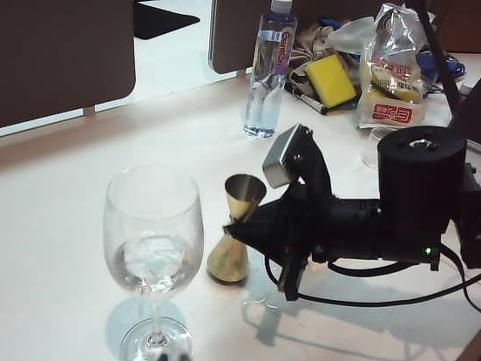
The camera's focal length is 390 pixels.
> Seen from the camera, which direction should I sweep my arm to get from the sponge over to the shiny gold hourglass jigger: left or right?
Left
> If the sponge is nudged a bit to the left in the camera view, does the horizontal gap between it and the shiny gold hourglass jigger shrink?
Yes
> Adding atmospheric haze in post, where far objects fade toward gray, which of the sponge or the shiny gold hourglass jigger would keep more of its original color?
The shiny gold hourglass jigger
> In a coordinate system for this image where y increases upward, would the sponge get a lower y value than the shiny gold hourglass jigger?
No
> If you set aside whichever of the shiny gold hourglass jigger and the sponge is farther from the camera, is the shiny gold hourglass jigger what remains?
Yes
